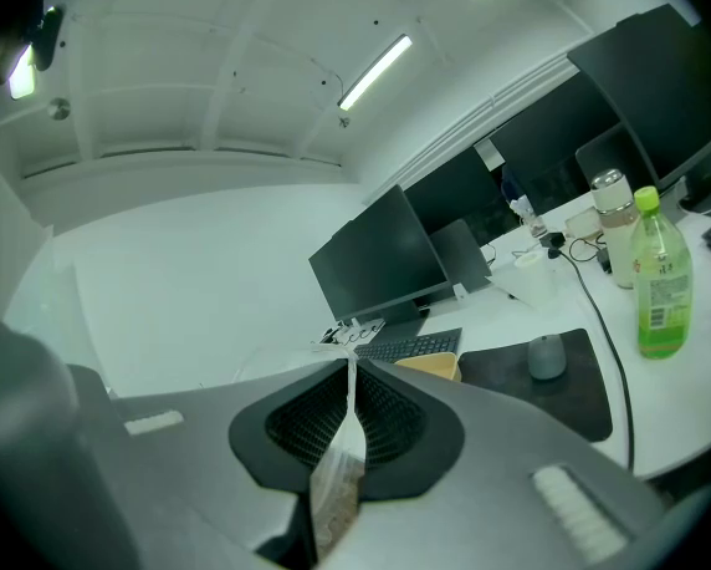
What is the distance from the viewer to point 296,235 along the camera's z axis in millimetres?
2165

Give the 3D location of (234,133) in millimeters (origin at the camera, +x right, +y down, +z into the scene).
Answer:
(-1726, -2091, 1896)

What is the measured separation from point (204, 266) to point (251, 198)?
1022 millimetres

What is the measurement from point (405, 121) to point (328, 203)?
1868 millimetres

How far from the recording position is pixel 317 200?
2.591 meters

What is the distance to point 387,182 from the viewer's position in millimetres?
2958

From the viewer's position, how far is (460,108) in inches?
70.95

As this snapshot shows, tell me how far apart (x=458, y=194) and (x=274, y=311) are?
171.9 cm

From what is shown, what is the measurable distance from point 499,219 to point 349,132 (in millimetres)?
3341

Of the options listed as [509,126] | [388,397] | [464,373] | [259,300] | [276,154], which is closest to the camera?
[388,397]

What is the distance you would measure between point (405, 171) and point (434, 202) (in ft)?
8.583

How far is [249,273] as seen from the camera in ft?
5.520

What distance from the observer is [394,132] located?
2.525 metres

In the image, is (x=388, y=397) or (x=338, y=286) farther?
(x=338, y=286)

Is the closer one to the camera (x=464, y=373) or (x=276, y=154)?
(x=464, y=373)

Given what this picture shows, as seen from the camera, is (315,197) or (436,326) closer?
(436,326)

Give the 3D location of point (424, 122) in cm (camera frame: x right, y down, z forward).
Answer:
(106.3, -247.8, 219.4)

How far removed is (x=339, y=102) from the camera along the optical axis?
165.2 cm

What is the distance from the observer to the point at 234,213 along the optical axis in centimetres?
176.0

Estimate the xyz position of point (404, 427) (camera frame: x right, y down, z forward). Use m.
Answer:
(0.020, 0.060, 0.067)

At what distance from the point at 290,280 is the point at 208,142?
85.36 inches

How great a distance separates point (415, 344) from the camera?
50.2 centimetres

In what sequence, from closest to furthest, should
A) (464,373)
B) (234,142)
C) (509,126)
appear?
(464,373), (509,126), (234,142)
